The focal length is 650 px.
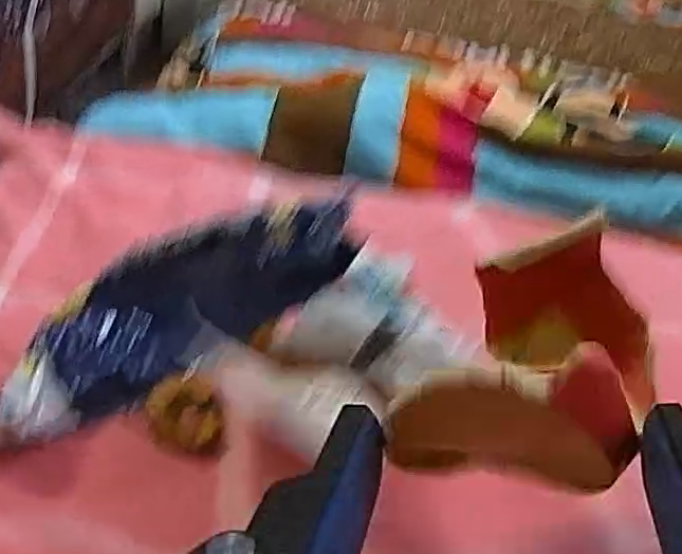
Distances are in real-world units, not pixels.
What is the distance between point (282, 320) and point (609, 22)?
1467 mm

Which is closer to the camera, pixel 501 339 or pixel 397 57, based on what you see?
pixel 501 339

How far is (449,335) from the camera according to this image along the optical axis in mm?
234

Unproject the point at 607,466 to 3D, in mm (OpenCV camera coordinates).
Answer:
(51, 38, 116)

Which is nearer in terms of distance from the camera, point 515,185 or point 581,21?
point 515,185

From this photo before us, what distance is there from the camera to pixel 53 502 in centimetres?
16.1

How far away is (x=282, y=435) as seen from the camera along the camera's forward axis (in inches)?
7.34

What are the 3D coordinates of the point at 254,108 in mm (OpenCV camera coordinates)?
(-79, -144, 552)

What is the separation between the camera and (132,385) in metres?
0.193

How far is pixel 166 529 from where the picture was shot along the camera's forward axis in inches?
6.31

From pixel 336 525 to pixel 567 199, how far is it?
0.540 metres

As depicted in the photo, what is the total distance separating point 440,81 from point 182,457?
53.5cm

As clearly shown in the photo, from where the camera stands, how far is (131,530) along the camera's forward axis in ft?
0.519

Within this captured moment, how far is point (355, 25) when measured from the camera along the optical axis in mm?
1004

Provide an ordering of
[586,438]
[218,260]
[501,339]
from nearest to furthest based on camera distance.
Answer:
[586,438]
[501,339]
[218,260]

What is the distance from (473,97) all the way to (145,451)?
541mm

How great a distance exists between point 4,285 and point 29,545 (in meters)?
0.118

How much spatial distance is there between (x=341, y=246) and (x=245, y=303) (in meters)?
0.036

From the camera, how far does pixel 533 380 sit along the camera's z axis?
4.64 inches

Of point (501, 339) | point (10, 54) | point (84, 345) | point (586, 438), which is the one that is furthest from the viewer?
point (10, 54)

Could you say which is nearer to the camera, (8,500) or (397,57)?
(8,500)

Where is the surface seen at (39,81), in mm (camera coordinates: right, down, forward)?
(-614, -366, 1148)

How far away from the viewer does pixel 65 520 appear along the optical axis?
158 mm
